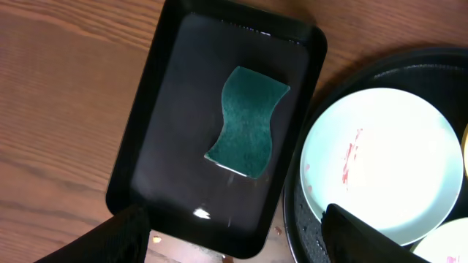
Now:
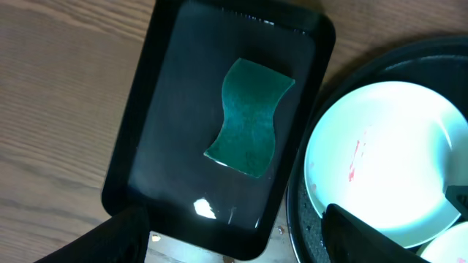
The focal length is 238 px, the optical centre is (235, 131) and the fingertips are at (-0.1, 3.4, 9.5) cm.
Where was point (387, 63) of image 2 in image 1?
[375, 71]
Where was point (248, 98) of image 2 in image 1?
[246, 104]
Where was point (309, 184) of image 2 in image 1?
[305, 185]
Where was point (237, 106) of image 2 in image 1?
[236, 110]
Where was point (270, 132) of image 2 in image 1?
[267, 135]
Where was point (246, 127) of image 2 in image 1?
[245, 130]
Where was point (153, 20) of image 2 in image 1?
[158, 31]
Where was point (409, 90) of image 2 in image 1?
[397, 96]
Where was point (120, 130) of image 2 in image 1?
[125, 134]
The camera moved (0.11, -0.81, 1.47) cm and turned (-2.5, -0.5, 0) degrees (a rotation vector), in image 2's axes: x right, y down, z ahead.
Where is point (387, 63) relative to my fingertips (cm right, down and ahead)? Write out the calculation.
Same point in image 1: (375, 71)
Lens distortion: small
Corrected for the turn = (375, 71) rotated by (2.5, 0.5, 0) degrees = (380, 59)
Disparity in x = 380 - 387 = -7 px, too small to triangulate
Depth by eye ≈ 26.4 cm
Right of the camera ≈ 17.0 cm
Down from the camera ≈ -7.7 cm
From the fingertips = (right, down, depth) - fingertips = (17.0, -7.7, 26.4) - (-0.1, 3.4, 9.5) = (17.1, -11.1, 16.9) cm
Would the fingertips close on that exact spot? no
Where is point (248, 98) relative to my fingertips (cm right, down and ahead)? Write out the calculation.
Same point in image 1: (246, 104)
Lens distortion: small
Corrected for the turn = (246, 104) rotated by (2.5, 0.5, 0) degrees = (248, 93)
Disparity in y = 93 - 98 = -5 px, too small to triangulate
Depth by eye ≈ 25.3 cm
Right of the camera = (x - centre x) × depth / focal length = (248 - 235) × 25.3 / 238 = 1.4 cm
Down from the camera = (y - centre y) × depth / focal length = (98 - 131) × 25.3 / 238 = -3.5 cm
From the fingertips = (right, down, depth) - fingertips = (1.4, -3.5, 25.3) - (-0.1, 3.4, 9.5) = (1.5, -6.9, 15.8) cm
Would the fingertips close on that exact spot? no
